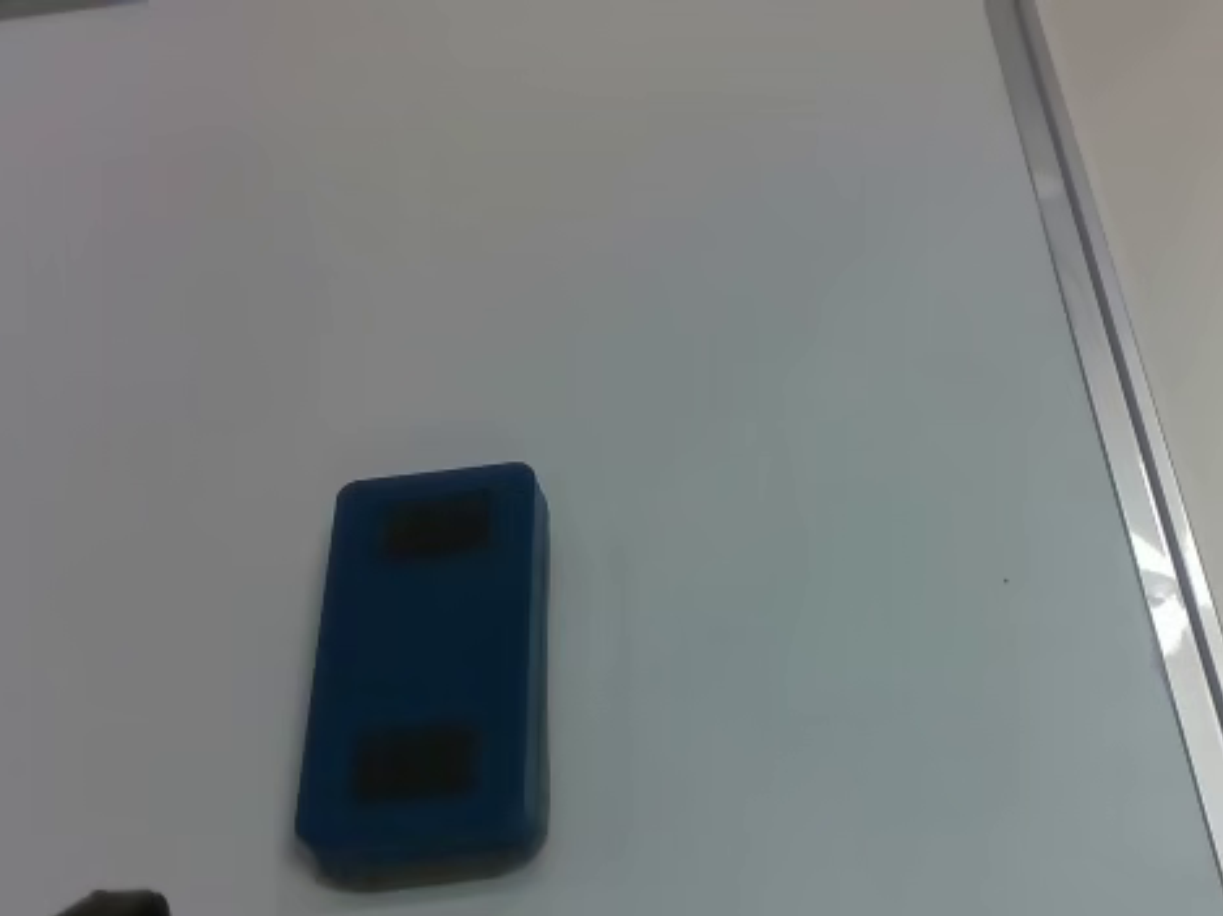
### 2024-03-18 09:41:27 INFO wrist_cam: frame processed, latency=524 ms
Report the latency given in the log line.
The latency is 524 ms.

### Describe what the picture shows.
A dark blue rectangular object with two black patches, which looks like a board eraser, is on a smooth pale grey surface with a shiny metallic strip along the right side.

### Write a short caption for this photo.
A dark blue block with two black patches rests on a plain whiteboard-like surface.

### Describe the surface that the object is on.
It is a smooth, plain, pale grey surface like a whiteboard, with a metallic edge.

### Determine the physical width of the eraser at (428,669).
That'd be about 57 mm.

